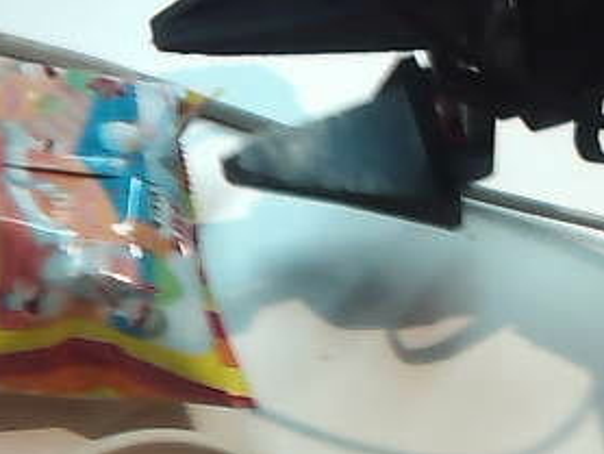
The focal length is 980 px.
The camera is two hundred eighty-two millimetres above the work surface.
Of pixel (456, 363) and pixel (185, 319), pixel (456, 363) is lower.
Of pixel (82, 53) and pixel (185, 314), pixel (185, 314) is higher.
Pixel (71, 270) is sixty-one millimetres above the work surface.
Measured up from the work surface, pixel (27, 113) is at fifty-five millimetres.
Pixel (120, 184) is sixty millimetres above the work surface.
